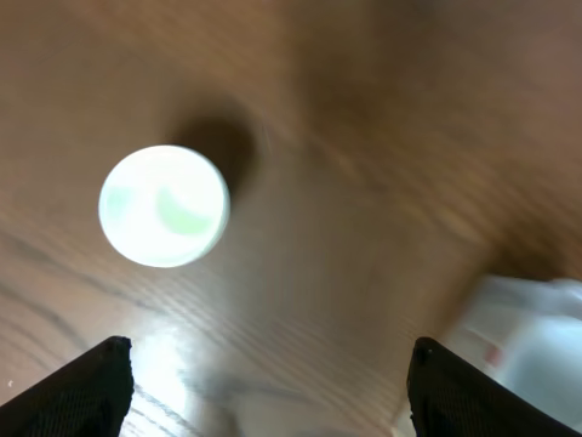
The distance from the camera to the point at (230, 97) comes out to 32.2 centimeters.
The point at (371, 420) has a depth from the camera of 34.5 centimeters.
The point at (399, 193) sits 33.8 centimeters from the camera.
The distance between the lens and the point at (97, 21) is 30.9 centimeters.
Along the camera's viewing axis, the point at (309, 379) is 33.8 centimeters out.
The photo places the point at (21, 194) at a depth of 31.0 centimeters.
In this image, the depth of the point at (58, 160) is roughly 31.1 centimeters.
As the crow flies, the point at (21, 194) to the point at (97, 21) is 15.6 centimeters.
